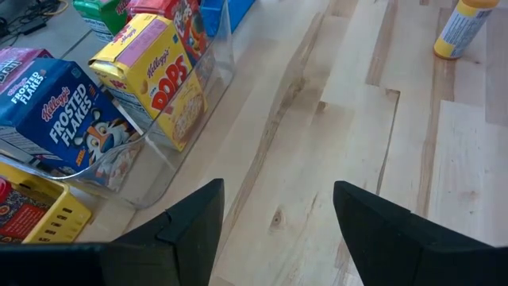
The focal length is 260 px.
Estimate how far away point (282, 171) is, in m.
0.28
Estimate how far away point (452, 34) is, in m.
0.30
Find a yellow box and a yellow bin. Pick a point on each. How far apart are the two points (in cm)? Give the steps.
Yellow box: at (141, 67), depth ≈ 21.1 cm
Yellow bin: at (60, 225), depth ≈ 23.7 cm
Gap across the image ≈ 16.4 cm
Depth gap = 23.7 - 21.1 = 2.6 cm
Straight-line distance = sqrt(gap across the image^2 + depth gap^2) = sqrt(16.4^2 + 2.6^2) = 16.6 cm
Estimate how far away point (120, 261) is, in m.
0.04
